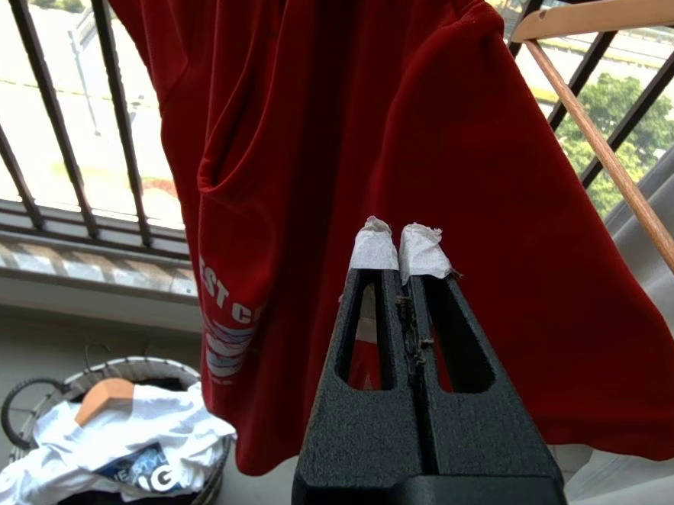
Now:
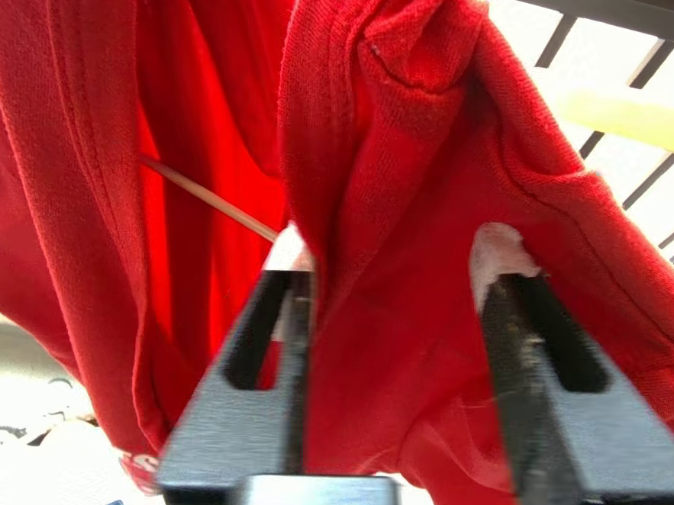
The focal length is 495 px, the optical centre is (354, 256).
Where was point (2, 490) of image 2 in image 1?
[53, 435]
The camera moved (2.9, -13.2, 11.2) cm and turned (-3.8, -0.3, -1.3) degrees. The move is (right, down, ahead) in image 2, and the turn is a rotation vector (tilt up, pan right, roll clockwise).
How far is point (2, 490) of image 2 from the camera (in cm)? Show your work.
Same point in image 1: (53, 435)
Lens distortion: small
Without the rotation = (53, 435) rotated by (3.8, 0.3, 1.3) degrees = (59, 392)
Shift in y = 392 - 490 = -98 px
Pixels from centre = 392 - 256 = 136 px
Depth = (focal length * move down - pixels from centre * move ahead) / shift = (495 * (-13.2) - 136 * 11.2) / (-98) = (-6534 - 1523.2) / (-98) = -8057.2 / (-98) = 82.2 cm
